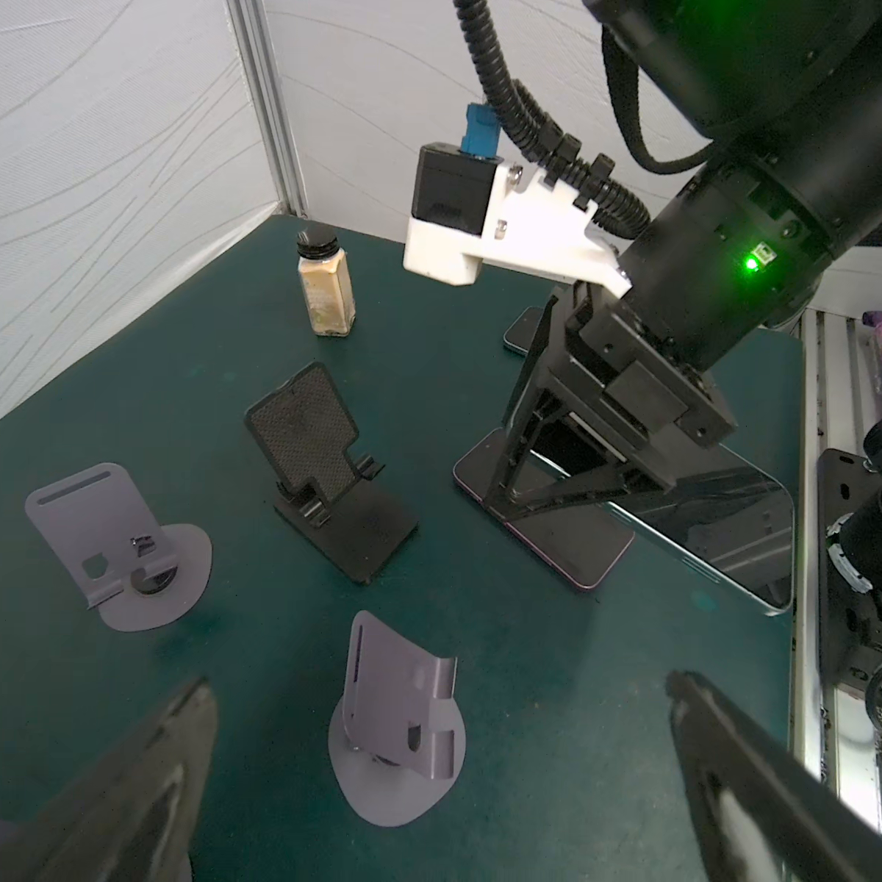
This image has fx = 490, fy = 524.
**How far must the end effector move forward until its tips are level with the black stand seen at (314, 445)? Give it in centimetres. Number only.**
25.2

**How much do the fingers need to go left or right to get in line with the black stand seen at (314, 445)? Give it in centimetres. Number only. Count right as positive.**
-8.7

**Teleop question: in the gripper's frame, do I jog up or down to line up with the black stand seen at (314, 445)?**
down

